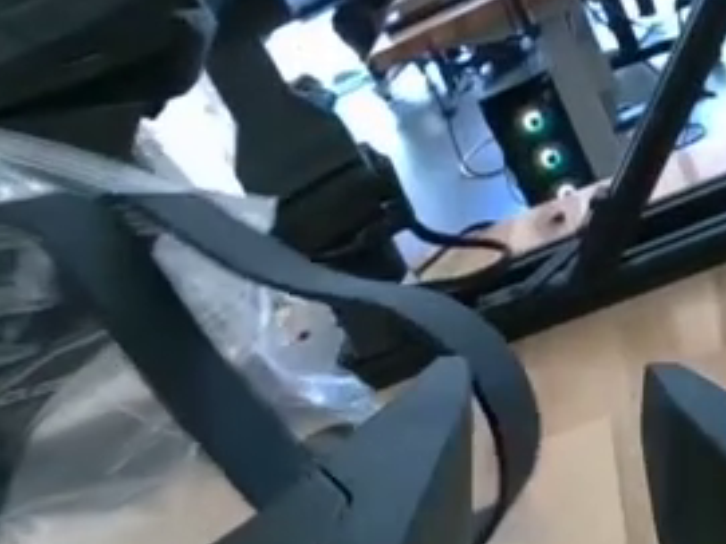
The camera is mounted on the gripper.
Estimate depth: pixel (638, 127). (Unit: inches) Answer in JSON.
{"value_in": 18.0}
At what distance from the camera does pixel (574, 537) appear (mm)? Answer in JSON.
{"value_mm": 365}
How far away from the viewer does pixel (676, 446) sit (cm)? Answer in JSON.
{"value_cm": 8.8}
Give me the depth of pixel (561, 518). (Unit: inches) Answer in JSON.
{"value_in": 14.9}
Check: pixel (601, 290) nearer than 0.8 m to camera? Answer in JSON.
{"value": true}
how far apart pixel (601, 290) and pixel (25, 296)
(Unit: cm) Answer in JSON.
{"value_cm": 40.3}
